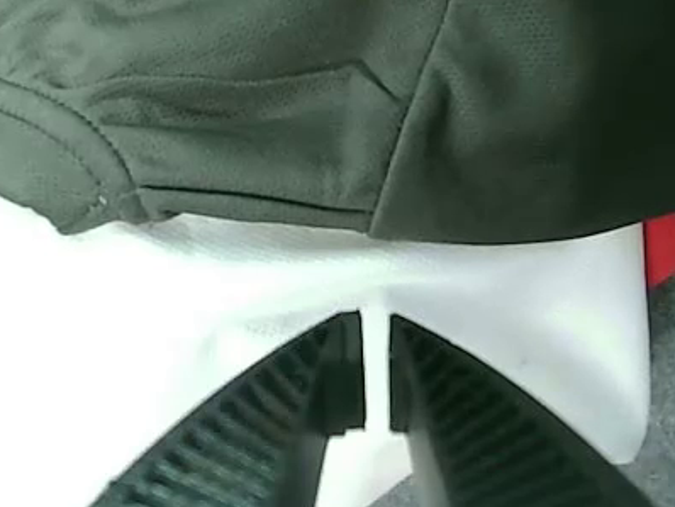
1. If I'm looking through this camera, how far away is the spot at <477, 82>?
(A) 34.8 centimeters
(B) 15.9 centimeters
B
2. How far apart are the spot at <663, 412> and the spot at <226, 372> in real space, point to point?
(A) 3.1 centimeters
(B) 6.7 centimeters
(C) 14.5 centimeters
C
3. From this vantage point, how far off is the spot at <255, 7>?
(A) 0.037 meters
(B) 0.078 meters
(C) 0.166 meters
C
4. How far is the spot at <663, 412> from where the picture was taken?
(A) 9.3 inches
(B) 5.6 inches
A
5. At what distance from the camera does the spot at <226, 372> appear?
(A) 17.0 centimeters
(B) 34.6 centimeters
A
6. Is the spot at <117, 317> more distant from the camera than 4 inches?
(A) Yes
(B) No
A
